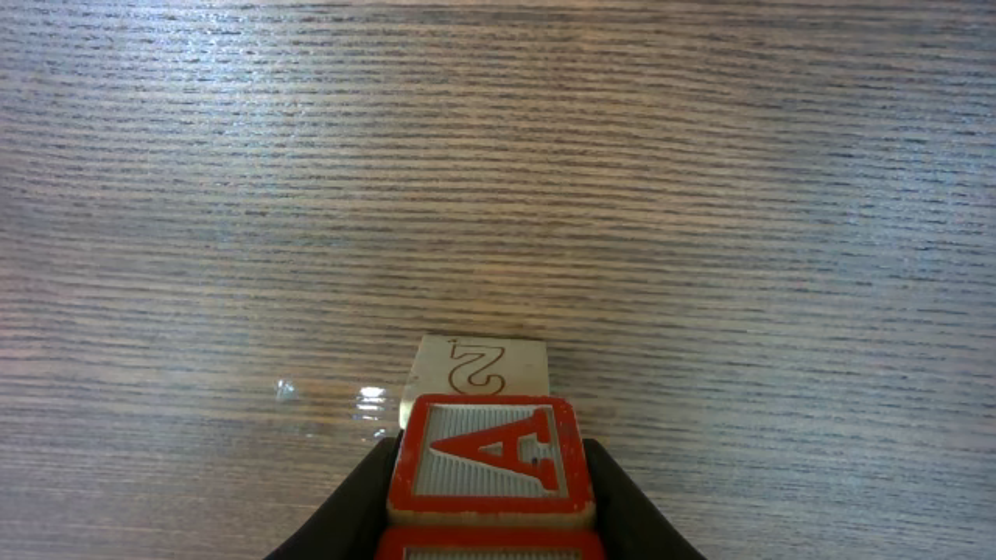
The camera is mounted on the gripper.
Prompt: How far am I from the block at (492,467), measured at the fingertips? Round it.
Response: About 0.02 metres straight-line.

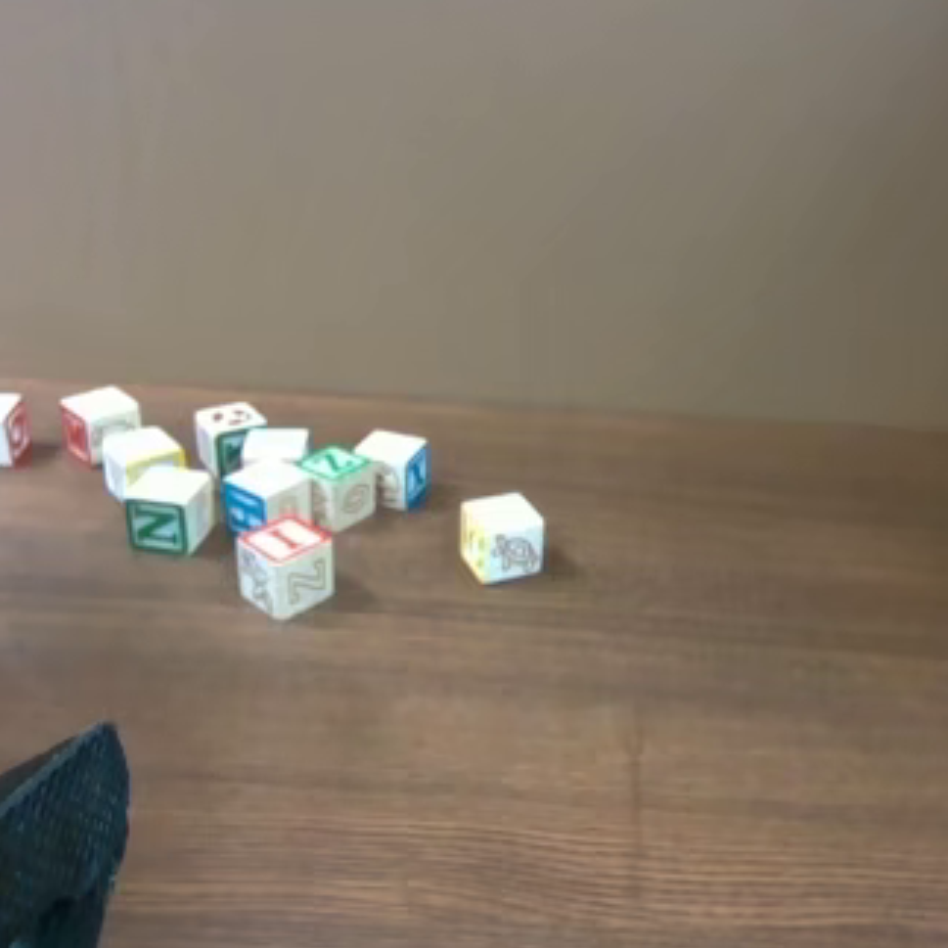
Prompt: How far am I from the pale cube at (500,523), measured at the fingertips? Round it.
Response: About 0.35 metres straight-line.

